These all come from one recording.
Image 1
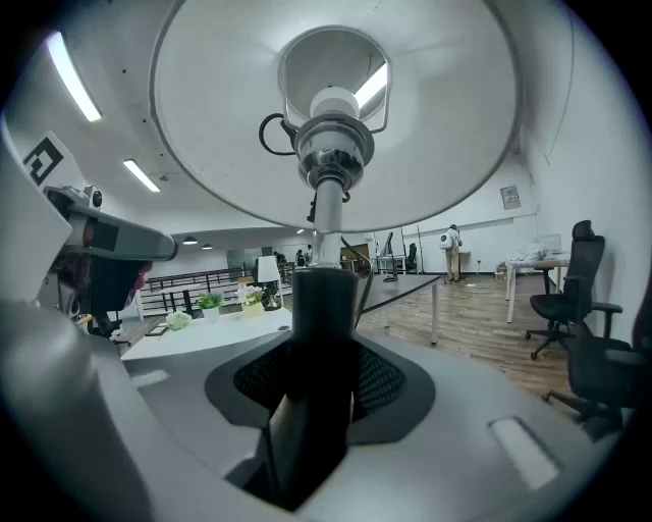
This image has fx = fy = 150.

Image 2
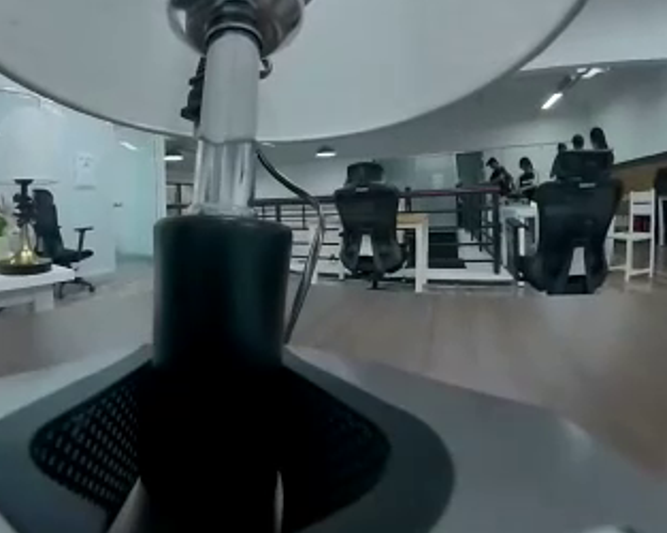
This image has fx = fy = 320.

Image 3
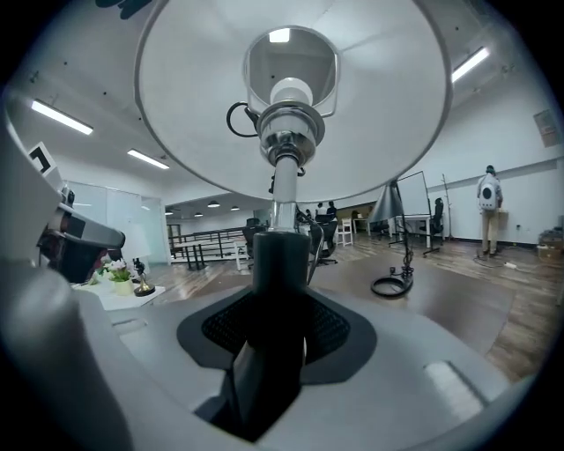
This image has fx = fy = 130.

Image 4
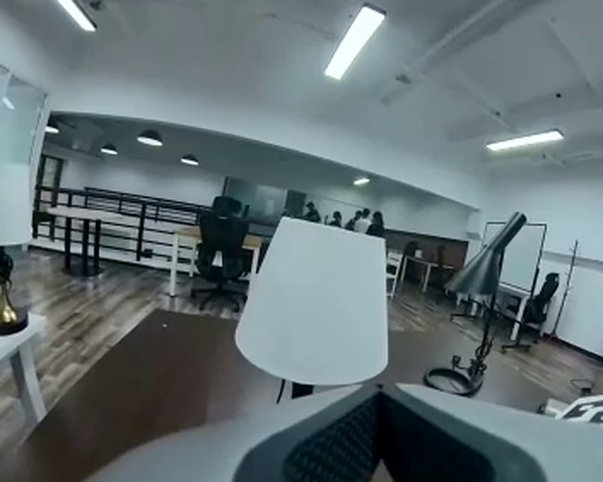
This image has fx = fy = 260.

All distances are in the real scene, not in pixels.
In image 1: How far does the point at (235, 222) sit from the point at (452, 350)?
4.89 m
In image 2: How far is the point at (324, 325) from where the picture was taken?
0.42 m
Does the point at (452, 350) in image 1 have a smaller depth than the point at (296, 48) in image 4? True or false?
true
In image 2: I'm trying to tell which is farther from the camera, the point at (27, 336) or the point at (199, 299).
the point at (27, 336)
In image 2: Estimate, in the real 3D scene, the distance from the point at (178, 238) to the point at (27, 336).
0.38 m
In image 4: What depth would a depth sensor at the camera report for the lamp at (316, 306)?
0.28 m
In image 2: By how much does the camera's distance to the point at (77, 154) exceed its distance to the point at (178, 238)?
3.00 m
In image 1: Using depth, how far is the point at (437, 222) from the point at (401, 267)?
1.76 m
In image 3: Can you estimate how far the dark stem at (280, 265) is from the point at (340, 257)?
3.25 m
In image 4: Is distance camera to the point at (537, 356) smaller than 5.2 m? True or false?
true
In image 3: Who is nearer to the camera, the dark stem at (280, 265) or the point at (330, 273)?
the dark stem at (280, 265)
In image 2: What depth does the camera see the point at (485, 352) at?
0.34 m
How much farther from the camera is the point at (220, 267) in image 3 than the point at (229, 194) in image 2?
3.09 m
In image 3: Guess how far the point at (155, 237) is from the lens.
3.47 m
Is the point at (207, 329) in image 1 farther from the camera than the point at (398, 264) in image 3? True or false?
true
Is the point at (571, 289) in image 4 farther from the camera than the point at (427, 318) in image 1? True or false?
true
